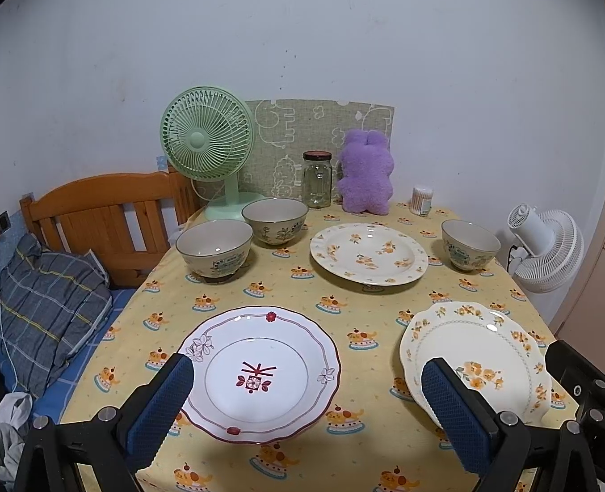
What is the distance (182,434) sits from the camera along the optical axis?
0.20 metres

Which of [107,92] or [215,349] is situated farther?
[107,92]

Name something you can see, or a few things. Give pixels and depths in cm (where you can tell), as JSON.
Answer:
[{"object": "plaid pillow", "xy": [44, 295]}, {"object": "purple plush toy", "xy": [366, 171], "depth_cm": 64.4}, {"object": "green fan", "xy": [207, 137], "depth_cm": 49.4}, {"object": "red-trimmed plate", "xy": [258, 374], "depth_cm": 27.4}, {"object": "wooden bed headboard", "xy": [111, 214], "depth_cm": 79.6}, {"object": "smaller orange-flowered plate", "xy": [368, 253], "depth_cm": 50.4}]

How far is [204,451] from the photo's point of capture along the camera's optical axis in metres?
0.19

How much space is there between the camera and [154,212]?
792 mm

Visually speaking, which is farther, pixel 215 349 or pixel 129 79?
pixel 129 79

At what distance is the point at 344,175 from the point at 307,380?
541 mm

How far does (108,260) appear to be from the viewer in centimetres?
89.1

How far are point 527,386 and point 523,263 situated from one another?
617mm

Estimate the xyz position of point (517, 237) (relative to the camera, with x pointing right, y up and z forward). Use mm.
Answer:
(632, 45, 629)

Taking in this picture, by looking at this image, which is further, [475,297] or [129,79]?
[129,79]

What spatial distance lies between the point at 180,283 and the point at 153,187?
48.1 centimetres

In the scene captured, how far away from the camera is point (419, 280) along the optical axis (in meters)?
0.44

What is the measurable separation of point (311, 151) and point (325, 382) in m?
0.59

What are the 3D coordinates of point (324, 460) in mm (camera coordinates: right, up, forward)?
(20, -191, 191)

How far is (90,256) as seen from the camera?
0.84 m

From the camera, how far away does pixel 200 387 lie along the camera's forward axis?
9.72 inches

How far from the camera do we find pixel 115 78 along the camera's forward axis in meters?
0.59
